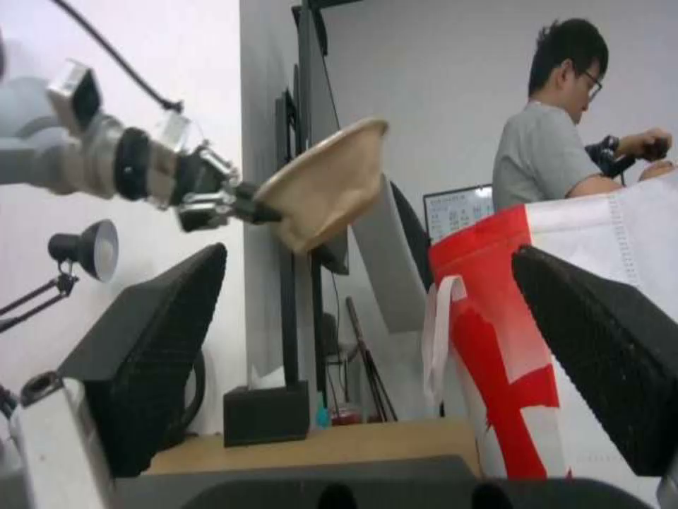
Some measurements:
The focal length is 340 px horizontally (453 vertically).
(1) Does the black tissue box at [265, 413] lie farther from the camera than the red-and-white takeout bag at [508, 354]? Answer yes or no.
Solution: Yes.
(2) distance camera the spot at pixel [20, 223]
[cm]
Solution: 114.6 centimeters.
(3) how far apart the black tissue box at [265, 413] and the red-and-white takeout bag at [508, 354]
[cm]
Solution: 64.6 centimeters.
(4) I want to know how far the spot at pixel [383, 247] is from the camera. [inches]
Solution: 79.6 inches.
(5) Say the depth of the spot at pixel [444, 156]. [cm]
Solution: 342.9 centimeters.
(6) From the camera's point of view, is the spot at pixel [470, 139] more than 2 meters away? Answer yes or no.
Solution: Yes.
